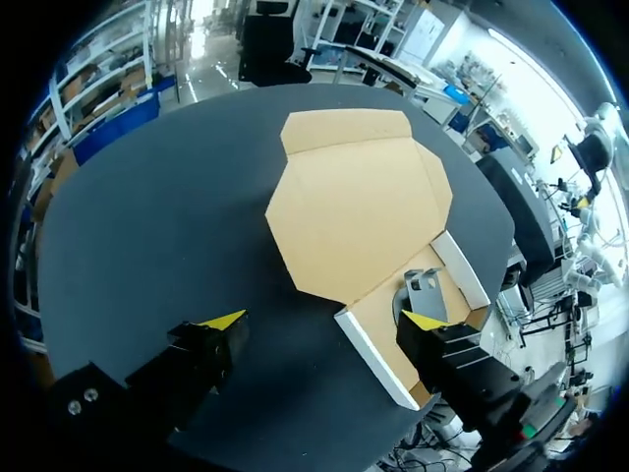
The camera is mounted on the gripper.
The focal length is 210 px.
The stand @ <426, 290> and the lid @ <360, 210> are 14.4 centimetres apart.
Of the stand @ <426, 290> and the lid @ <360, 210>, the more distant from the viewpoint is the stand.
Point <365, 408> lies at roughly 17.4 centimetres from the camera.
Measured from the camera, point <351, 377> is 18.9 centimetres away.
